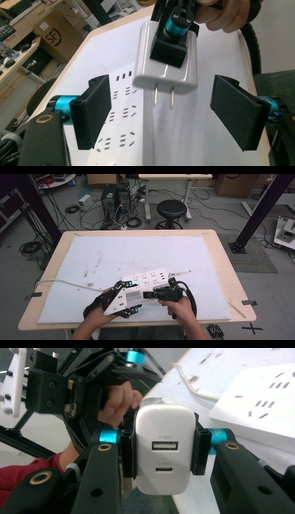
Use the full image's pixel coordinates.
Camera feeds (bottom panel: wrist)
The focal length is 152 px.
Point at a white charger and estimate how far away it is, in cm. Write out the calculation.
Pixel: (164, 452)
Edge pixels: (136, 445), (191, 448)
Size in the image = sqrt((191 - 136)**2 + (448 - 445)**2) = 55 px
True size ~ 3.3 cm
Depth = focal length * true size / size in the image = 152 * 3.3 / 55 = 9.1 cm
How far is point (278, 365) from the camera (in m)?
0.172
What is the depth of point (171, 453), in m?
0.089
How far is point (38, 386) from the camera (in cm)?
14.8
